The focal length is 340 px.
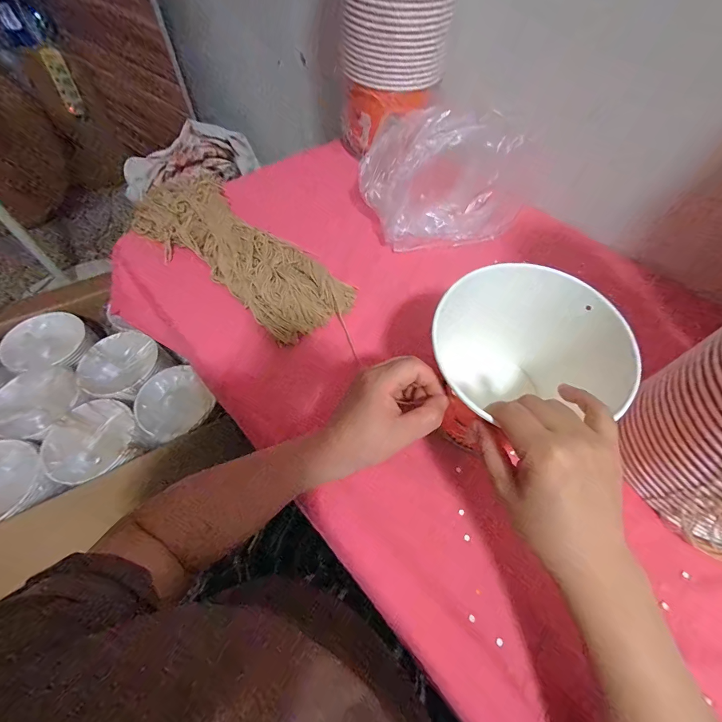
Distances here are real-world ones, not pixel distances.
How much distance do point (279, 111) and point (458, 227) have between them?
44.36 inches

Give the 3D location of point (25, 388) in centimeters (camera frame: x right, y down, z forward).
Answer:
(-70.9, 5.9, 72.4)

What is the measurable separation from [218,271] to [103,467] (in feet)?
1.53

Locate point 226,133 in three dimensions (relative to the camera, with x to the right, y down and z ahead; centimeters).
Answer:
(-42.0, -70.8, 106.7)

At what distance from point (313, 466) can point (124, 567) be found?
154mm

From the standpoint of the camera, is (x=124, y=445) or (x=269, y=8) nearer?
(x=124, y=445)

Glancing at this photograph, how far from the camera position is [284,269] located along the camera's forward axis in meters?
0.45

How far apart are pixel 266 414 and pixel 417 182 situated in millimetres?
375

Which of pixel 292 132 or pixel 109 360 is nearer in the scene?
pixel 109 360

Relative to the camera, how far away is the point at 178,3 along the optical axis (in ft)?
3.15

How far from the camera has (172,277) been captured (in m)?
0.53

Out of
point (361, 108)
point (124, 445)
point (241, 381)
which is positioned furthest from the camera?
point (124, 445)

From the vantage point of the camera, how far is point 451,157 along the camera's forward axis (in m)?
0.46

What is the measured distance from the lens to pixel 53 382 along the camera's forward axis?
0.72 m

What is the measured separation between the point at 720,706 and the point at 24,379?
1.13 m

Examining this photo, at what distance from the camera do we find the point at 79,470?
2.106 feet

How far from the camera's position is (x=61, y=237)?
168.8 centimetres

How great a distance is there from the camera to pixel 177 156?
0.98 meters

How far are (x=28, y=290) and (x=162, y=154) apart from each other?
3.552 feet

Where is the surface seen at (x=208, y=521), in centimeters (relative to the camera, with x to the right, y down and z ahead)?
(-13.8, 14.5, 30.9)

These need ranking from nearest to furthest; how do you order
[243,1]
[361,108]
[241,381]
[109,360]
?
[241,381] → [361,108] → [109,360] → [243,1]

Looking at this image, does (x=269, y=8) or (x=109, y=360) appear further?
(x=269, y=8)

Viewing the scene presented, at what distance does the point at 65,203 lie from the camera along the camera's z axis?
4.986 feet
